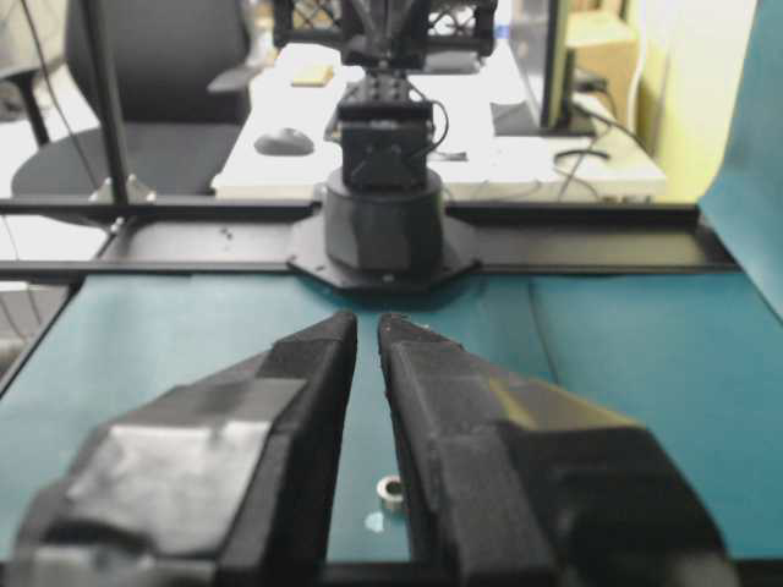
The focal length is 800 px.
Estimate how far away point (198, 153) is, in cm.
179.1
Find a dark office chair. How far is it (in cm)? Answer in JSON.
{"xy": [160, 61], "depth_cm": 190.6}
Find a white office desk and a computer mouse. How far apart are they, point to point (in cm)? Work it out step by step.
White office desk: at (515, 160), depth ≈ 117.1 cm
Computer mouse: at (283, 142), depth ≈ 123.9 cm
Gap in the image plane ≈ 35.3 cm
Depth gap = 123.9 − 117.1 = 6.8 cm
Straight-line distance = √(gap in the image plane² + depth gap²) = √(35.3² + 6.8²) = 35.9 cm
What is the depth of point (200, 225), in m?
0.911
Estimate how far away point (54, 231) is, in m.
0.945
